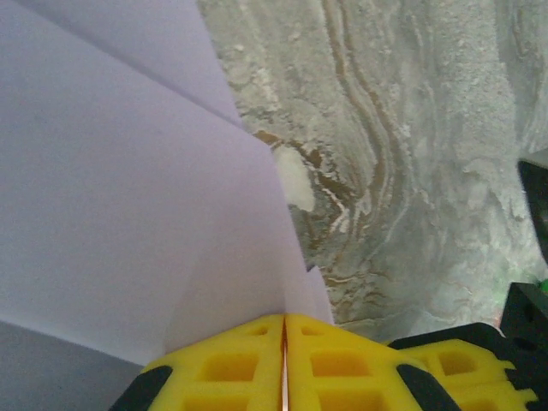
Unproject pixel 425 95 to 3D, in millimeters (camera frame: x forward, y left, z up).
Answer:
(123, -54, 41)

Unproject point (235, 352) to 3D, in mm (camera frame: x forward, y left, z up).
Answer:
(70, 9, -30)

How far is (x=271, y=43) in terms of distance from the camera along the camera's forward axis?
7.7 cm

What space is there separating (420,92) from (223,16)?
0.268 ft

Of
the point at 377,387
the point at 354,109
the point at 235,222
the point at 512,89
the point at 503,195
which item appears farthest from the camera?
the point at 503,195

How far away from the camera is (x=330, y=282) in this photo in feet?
0.36

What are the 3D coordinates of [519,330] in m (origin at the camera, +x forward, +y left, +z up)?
(0.127, -0.092, -0.047)

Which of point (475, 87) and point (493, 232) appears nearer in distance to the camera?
point (475, 87)

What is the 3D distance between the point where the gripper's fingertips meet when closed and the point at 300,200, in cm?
3.7

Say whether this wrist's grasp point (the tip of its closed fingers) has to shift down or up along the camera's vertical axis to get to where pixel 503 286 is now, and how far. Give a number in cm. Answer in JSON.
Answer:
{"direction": "down", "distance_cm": 2.2}

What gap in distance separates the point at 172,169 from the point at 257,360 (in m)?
0.04

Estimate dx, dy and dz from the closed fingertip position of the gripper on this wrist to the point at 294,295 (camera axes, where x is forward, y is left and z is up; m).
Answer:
(0.002, -0.003, 0.010)

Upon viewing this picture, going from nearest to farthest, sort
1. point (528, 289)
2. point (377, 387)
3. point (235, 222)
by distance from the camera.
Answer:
1. point (377, 387)
2. point (235, 222)
3. point (528, 289)

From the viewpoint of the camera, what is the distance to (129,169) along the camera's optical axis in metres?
0.06

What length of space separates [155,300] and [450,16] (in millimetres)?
138

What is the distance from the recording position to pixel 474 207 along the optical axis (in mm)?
175

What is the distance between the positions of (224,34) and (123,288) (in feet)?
0.18

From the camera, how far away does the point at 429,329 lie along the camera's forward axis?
0.550ft

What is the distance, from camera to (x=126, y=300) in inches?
2.51

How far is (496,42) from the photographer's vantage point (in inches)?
6.02

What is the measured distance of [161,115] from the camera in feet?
0.21

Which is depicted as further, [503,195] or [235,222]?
[503,195]

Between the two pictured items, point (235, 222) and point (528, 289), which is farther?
point (528, 289)

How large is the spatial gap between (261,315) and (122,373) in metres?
0.04

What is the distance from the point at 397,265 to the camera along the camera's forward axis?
0.14m

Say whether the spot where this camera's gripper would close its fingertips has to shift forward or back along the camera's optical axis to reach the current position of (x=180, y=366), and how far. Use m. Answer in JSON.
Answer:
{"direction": "back", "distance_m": 0.030}
